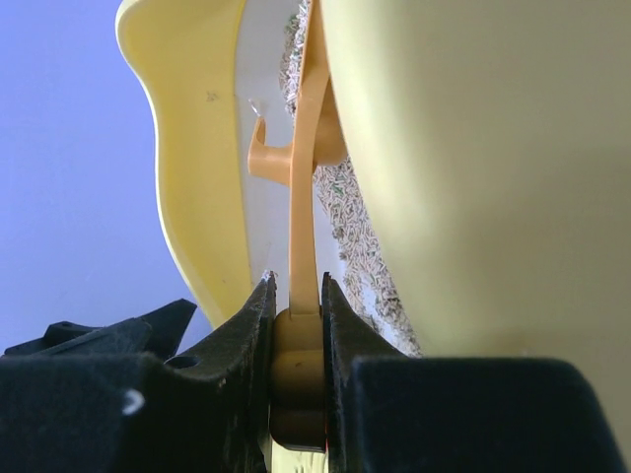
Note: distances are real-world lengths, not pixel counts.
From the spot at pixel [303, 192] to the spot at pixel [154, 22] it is 17.1 cm.
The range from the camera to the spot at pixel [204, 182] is 27.8 cm.
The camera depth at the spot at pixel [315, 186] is 31.8 cm.
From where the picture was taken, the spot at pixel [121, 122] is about 70.4 cm away.
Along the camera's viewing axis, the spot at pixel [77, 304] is 64.4 cm out.
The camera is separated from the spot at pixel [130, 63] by 23.6 cm.
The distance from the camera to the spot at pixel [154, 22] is 23.2 cm.
